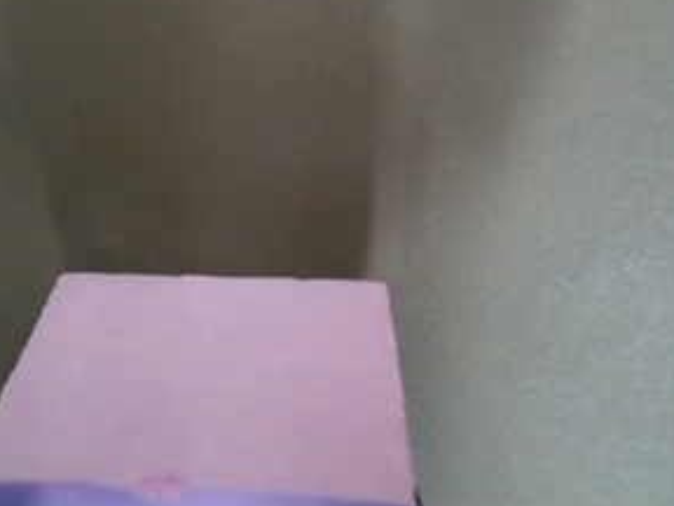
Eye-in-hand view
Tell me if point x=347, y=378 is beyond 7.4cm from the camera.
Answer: yes
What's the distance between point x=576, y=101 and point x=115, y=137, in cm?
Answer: 9.6
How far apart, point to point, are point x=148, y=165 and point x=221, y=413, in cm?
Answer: 7.7
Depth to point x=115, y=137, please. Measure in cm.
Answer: 19.4
